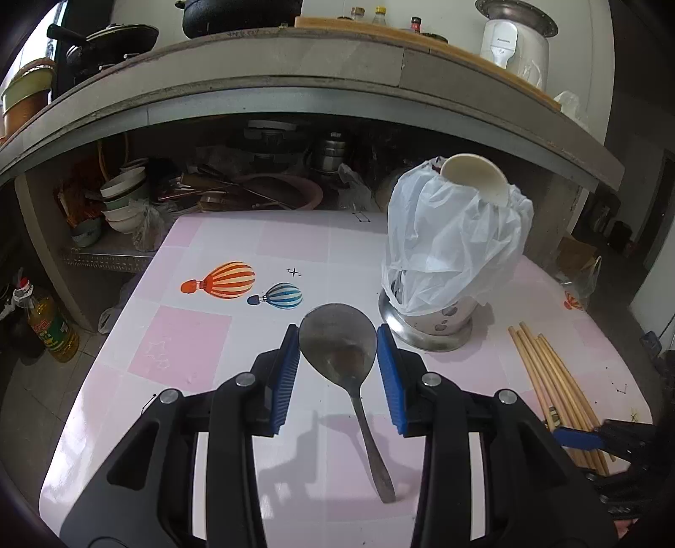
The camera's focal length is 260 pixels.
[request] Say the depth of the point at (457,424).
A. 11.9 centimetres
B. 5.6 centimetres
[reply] B. 5.6 centimetres
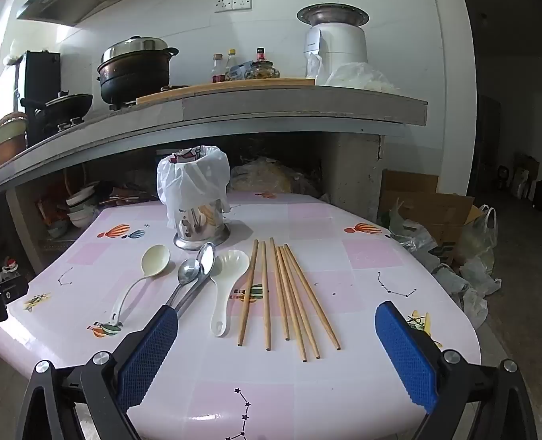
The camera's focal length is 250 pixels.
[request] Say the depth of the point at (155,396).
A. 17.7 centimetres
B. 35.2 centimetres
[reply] A. 17.7 centimetres
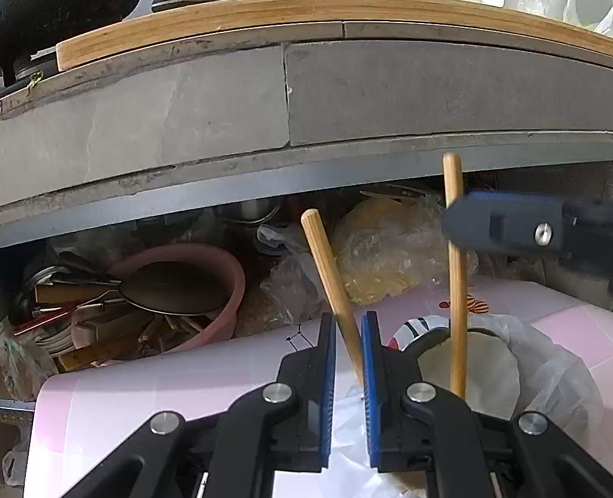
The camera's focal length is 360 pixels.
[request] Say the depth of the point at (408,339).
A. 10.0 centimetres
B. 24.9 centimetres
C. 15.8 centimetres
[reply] C. 15.8 centimetres
